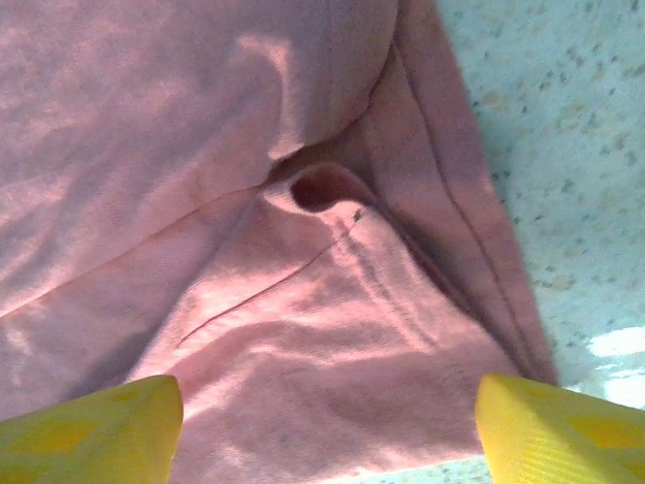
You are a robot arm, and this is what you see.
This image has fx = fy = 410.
Q: Depth of the surface at (154,259) from the viewer? Reply in plain English.
A: Relative to the camera, the surface at (154,259) sits at a depth of 6.7 inches.
Q: If I drew a straight line from the surface at (333,24) to the surface at (294,368), how long would it be? Reply in plain English.
A: Measured in 3D, the distance from the surface at (333,24) to the surface at (294,368) is 4.7 inches.
Q: How far does the camera sit from the surface at (136,93)? Reply in plain English.
A: The camera sees the surface at (136,93) at a depth of 6.0 inches.
Q: Is the surface at (60,194) at a shallower depth than the surface at (333,24)?
A: no
Q: Depth ordering question: the surface at (294,368) in front of the surface at (427,347) relative to the camera?
A: no
Q: Find the depth of the surface at (330,168). Reply in plain English.
A: Seen from the camera, the surface at (330,168) lies at a depth of 5.1 inches.
